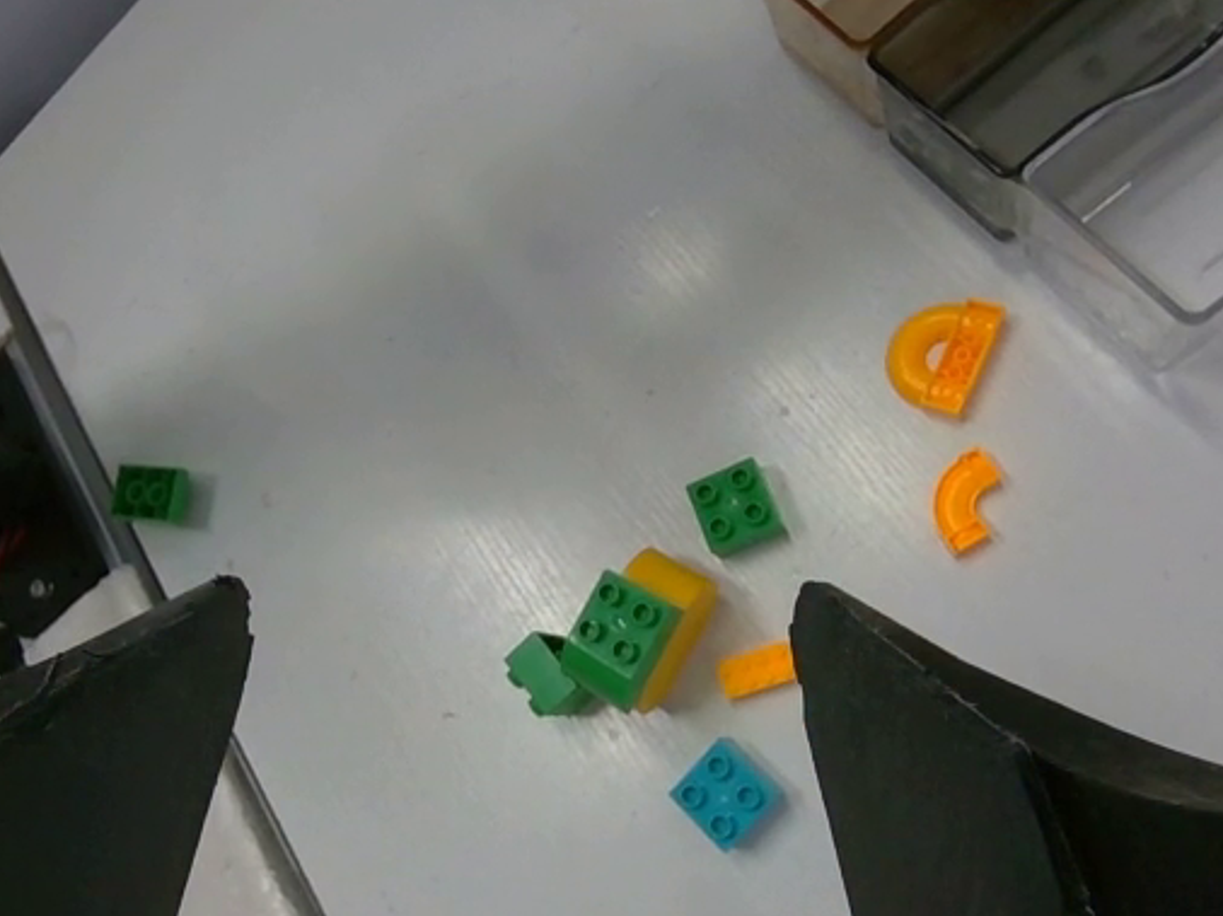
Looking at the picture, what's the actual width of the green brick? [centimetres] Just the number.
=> 3.2
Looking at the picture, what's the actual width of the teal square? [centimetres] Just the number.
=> 3.5
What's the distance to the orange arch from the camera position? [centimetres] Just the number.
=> 38.7
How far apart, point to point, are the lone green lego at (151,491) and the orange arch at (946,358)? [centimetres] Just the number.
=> 41.7
